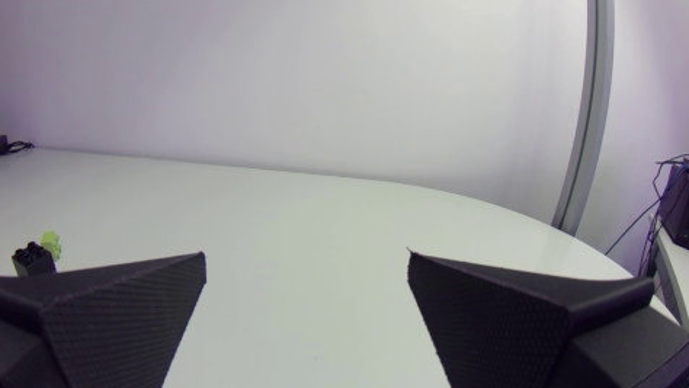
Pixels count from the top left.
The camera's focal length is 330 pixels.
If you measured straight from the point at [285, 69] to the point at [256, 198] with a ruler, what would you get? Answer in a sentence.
It's about 31.5 cm.

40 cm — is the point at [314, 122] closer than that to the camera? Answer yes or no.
no

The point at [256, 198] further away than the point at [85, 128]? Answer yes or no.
no

